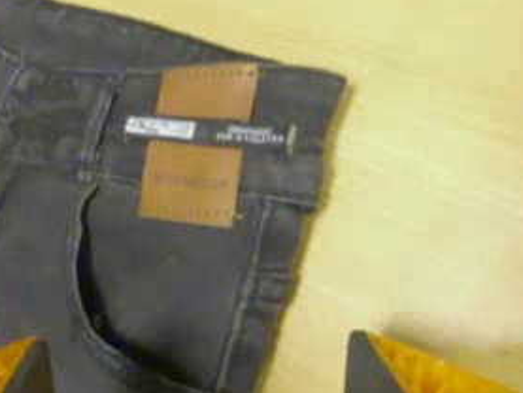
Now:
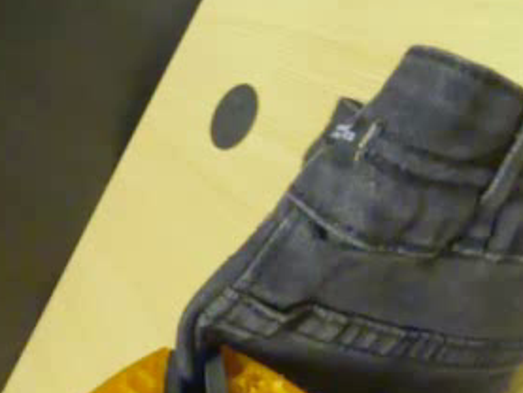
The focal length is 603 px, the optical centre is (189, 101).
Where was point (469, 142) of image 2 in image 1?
moved
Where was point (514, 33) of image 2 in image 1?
out of view
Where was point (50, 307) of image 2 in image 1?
out of view
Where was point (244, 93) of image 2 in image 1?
out of view
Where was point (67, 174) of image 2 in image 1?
out of view
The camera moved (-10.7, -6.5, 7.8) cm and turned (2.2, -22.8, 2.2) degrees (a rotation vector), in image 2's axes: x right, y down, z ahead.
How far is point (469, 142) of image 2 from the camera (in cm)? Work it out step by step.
In image 1: it moved, so can't triangulate
Estimated depth ≈ 15.8 cm
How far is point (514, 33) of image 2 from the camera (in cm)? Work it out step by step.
In image 1: out of view, so can't triangulate
Estimated depth ≈ 28.0 cm
